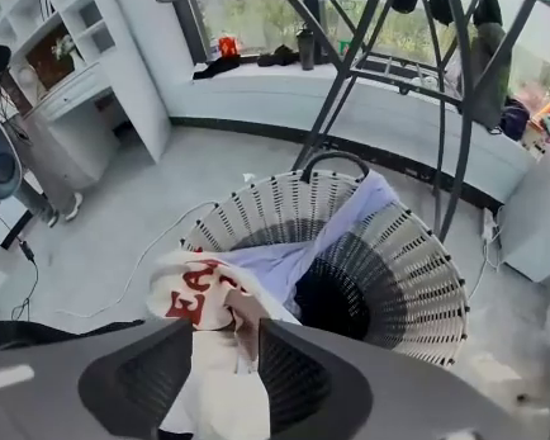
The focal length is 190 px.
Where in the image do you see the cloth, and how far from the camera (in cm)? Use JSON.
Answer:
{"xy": [203, 284], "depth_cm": 22.7}

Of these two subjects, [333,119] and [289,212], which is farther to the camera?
[333,119]

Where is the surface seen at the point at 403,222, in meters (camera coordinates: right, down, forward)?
(0.212, 0.003, 0.305)

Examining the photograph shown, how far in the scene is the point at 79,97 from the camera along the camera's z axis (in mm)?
642

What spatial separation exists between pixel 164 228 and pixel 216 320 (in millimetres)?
810

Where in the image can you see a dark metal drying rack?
(392, 25)

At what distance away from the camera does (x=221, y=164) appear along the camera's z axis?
1082 mm

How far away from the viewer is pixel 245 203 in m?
0.376

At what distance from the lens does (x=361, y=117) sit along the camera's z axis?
33.74 inches

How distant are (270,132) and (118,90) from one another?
3.103ft

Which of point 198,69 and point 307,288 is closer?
point 307,288

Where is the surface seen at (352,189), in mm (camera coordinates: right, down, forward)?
(142, -55, 351)

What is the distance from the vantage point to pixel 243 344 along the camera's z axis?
190mm

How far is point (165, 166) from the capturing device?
44.99 inches

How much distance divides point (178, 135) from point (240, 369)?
1646mm

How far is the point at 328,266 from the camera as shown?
55.0cm

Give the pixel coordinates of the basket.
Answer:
(417,292)

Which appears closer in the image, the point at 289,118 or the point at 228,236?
the point at 228,236

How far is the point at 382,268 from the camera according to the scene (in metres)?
0.391

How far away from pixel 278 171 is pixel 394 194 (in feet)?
2.424
